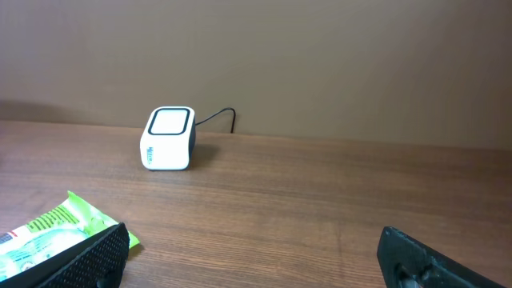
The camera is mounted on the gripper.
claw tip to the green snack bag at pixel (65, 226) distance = 333 mm
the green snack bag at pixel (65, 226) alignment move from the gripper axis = left 236 mm and down 157 mm
